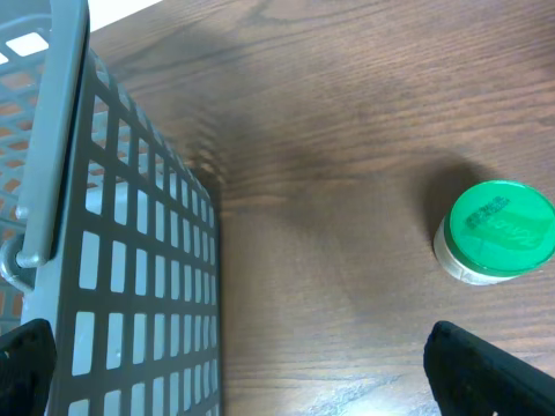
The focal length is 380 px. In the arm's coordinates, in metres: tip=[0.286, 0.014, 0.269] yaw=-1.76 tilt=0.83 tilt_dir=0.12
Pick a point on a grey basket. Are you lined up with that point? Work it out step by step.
Grey basket: pixel (0, 188)
Going straight down, the gripper lands at: (334, 335)
Gap right in the picture ≈ -0.325 m
Gap up in the picture ≈ 0.144 m
Picture right, in the arm's axes = (cos(yaw), sin(yaw)) = (cos(-1.76), sin(-1.76)) = (-0.188, -0.982)
Picture up, in the arm's axes = (-sin(yaw), cos(yaw)) = (0.982, -0.188)
Move = gap right * picture right + gap up * picture up = -0.325 * (-0.188, -0.982) + 0.144 * (0.982, -0.188) = (0.203, 0.292) m
New position = tip + move = (0.286, 0.014) + (0.203, 0.292) = (0.489, 0.306) m
Length of the move = sqrt(0.203^2 + 0.292^2) = 0.356 m
Lined up (within 0.02 m)? 0.356 >= 0.02, so no
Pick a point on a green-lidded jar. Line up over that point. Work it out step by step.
Green-lidded jar: pixel (498, 235)
Going straight down, the gripper lands at: (334, 335)
Gap right in the picture ≈ 0.121 m
Gap up in the picture ≈ 0.064 m
Picture right, in the arm's axes = (cos(yaw), sin(yaw)) = (cos(-1.76), sin(-1.76)) = (-0.188, -0.982)
Picture up, in the arm's axes = (-sin(yaw), cos(yaw)) = (0.982, -0.188)
Move = gap right * picture right + gap up * picture up = 0.121 * (-0.188, -0.982) + 0.064 * (0.982, -0.188) = (0.040, -0.131) m
New position = tip + move = (0.286, 0.014) + (0.040, -0.131) = (0.326, -0.117) m
Length of the move = sqrt(0.040^2 + (-0.131)^2) = 0.137 m
Already lined up (within 0.02 m)? 0.137 >= 0.02, so no
